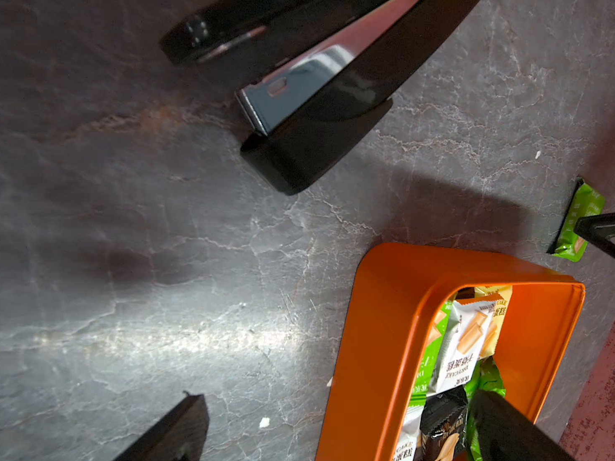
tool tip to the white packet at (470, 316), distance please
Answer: 5.1 inches
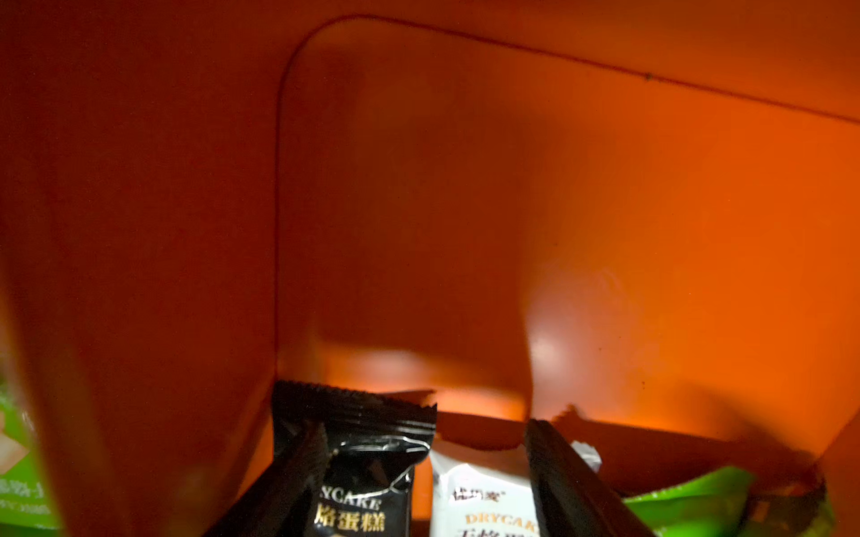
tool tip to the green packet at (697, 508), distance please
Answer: 3.5 inches
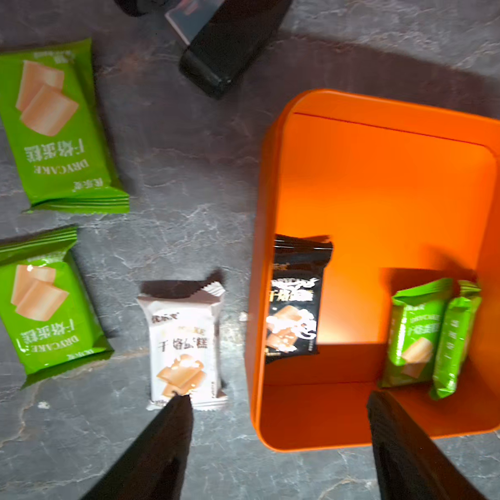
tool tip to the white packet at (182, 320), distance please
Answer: 4.2 inches
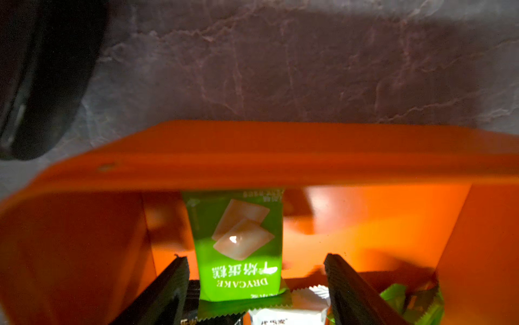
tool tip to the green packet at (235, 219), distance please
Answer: 1.2 inches
